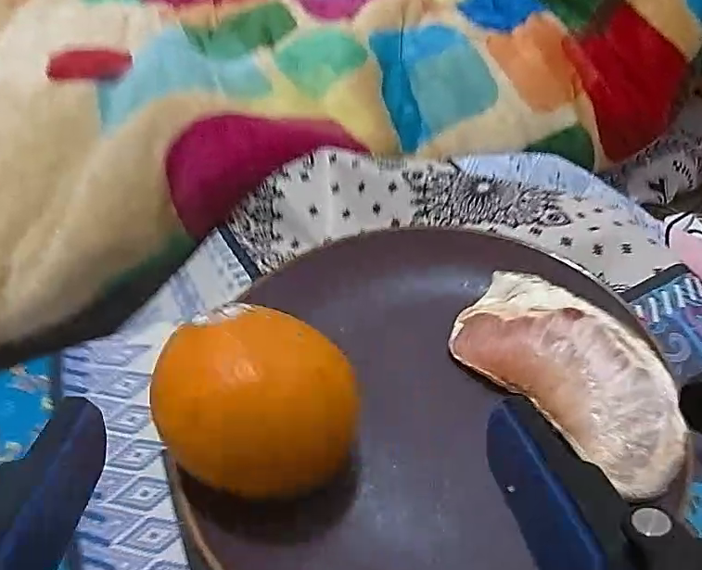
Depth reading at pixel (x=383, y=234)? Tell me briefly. The camera's distance to pixel (x=383, y=234) comes out to 0.264 m.
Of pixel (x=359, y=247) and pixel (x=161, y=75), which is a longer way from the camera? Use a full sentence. In this photo, of pixel (x=359, y=247) and pixel (x=161, y=75), the more distant one is pixel (x=161, y=75).
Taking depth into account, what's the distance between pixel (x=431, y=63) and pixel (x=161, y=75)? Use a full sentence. A straight line from pixel (x=431, y=63) to pixel (x=161, y=75) would be 0.247 m long.
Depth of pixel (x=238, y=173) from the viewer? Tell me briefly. Looking through the camera, pixel (x=238, y=173) is about 0.368 m away.
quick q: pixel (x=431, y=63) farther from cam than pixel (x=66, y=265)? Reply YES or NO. YES
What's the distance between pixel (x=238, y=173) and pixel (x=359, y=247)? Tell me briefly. Straight-line distance, pixel (x=238, y=173) to pixel (x=359, y=247): 0.144 m.
